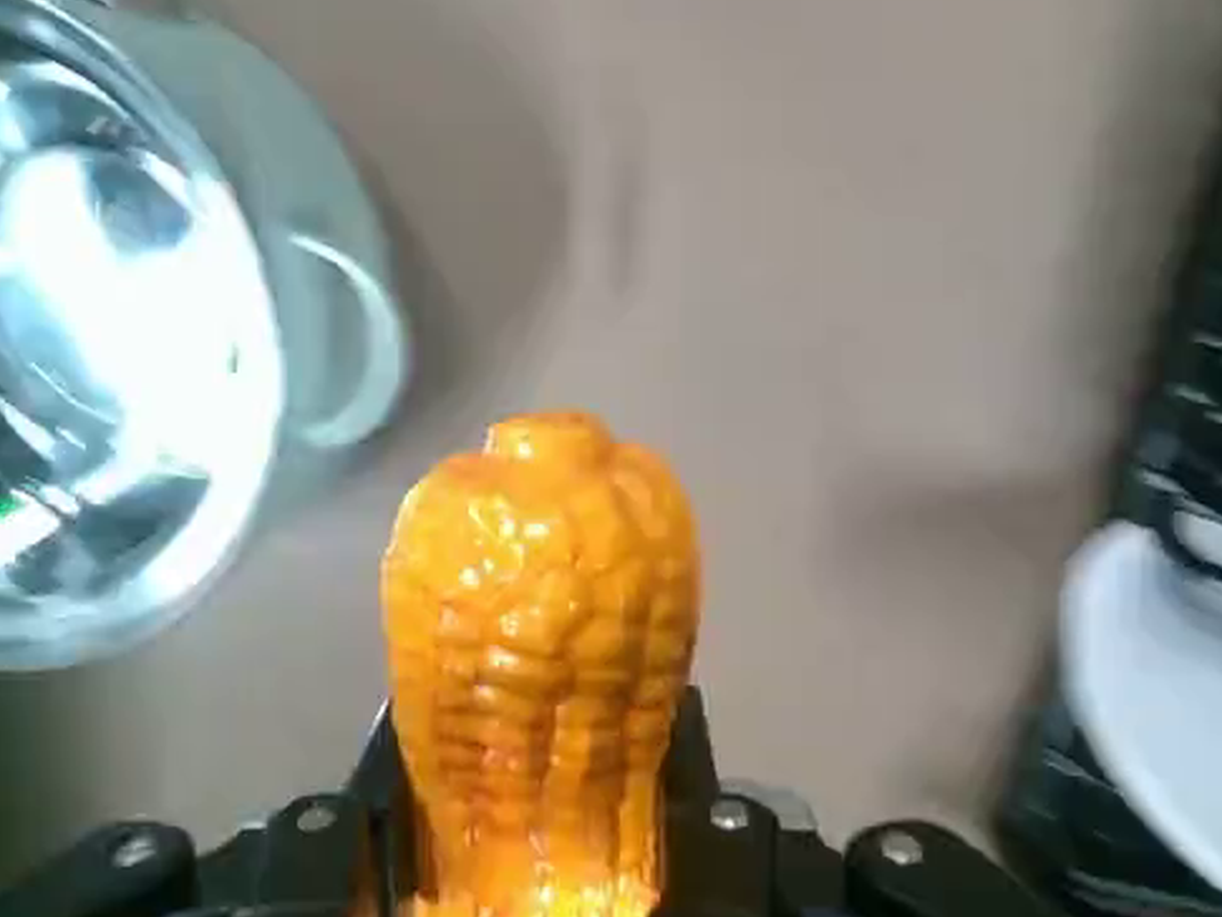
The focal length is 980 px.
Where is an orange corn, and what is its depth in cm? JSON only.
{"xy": [540, 570], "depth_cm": 11.3}
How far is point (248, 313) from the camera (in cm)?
30.1
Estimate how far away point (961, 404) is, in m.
0.43
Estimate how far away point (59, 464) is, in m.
0.42
